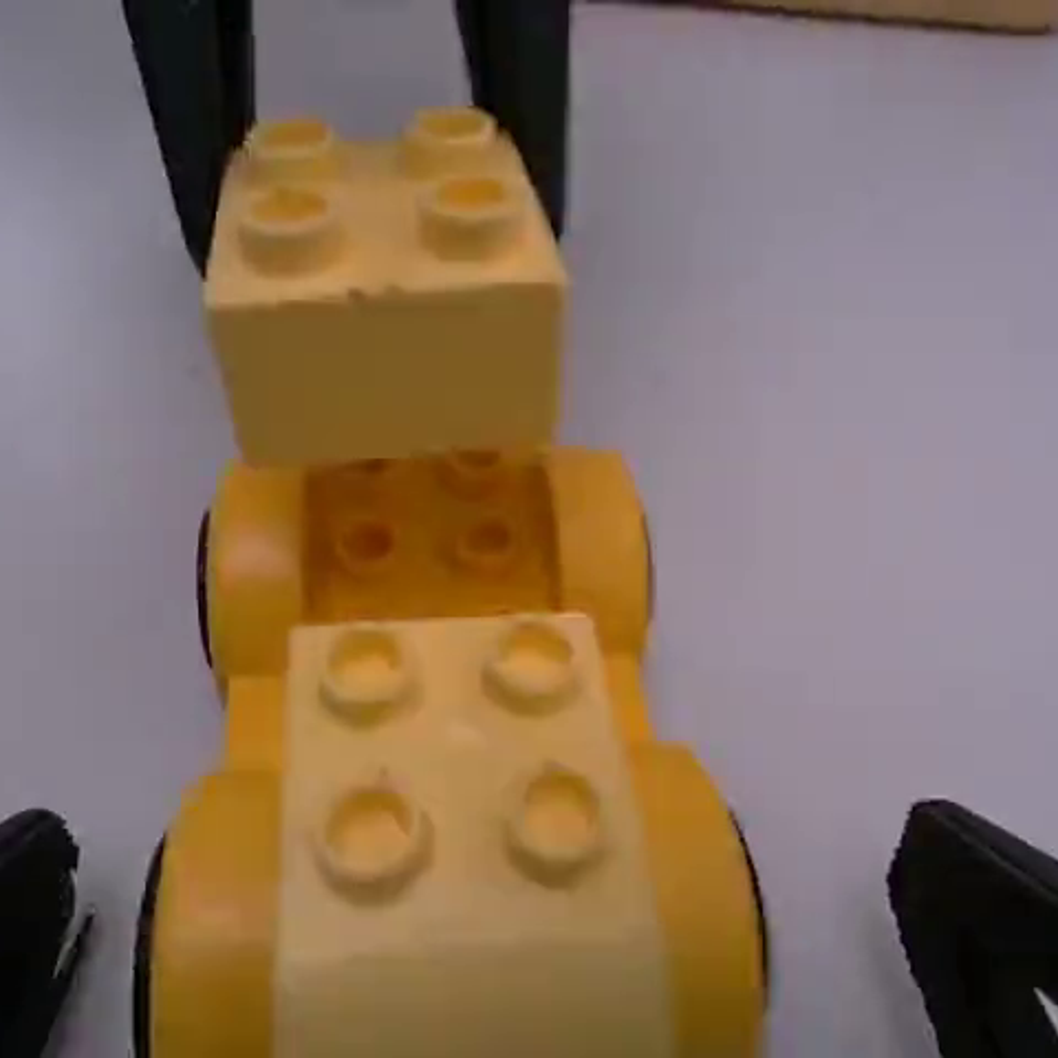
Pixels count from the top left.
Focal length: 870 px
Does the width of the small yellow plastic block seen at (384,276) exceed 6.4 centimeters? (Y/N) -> N.
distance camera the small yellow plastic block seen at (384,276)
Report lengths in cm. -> ~7.6 centimeters.
